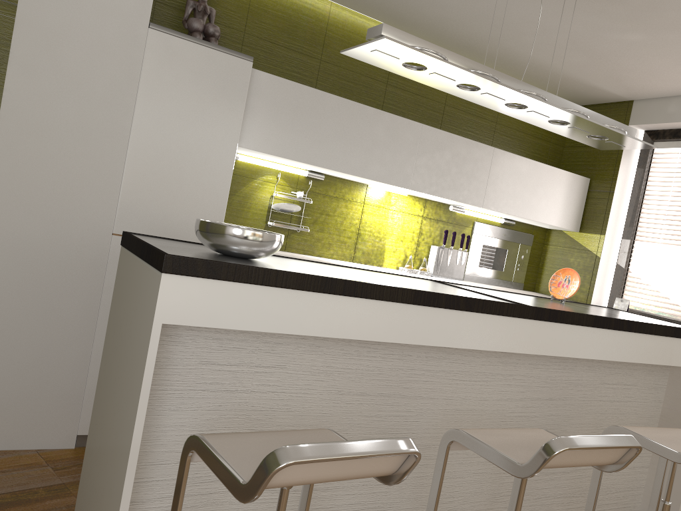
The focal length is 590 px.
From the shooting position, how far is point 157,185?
2.91m

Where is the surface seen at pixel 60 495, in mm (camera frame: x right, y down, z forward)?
(-1155, 987, 2429)

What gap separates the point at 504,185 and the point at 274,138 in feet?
5.89

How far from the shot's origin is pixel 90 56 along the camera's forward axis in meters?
2.68

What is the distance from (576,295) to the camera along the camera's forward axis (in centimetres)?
464

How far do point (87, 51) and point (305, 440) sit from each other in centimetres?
210

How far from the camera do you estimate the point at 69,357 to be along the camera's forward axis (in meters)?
2.81

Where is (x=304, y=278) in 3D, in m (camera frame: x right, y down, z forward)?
(-0.11, 0.07, 1.85)

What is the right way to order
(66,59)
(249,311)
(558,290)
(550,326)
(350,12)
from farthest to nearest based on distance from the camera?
(350,12)
(558,290)
(66,59)
(550,326)
(249,311)

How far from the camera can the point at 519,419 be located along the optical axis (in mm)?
2738

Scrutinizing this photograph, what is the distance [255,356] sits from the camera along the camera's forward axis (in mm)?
2030

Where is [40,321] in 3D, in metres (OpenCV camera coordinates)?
(-1.39, 0.31, 2.72)

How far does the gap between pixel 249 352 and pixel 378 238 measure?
7.40ft

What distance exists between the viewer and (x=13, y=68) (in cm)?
254

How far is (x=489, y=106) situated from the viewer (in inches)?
108

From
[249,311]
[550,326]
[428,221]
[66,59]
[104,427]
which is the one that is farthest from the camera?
[428,221]

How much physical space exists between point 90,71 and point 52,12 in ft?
0.91

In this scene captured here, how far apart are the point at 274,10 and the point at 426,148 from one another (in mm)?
1270

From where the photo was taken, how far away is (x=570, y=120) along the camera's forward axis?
2.72 meters

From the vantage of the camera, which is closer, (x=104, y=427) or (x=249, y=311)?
(x=249, y=311)

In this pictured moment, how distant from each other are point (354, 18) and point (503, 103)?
1595mm

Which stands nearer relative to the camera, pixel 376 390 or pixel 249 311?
pixel 249 311

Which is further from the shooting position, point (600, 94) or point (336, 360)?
point (600, 94)
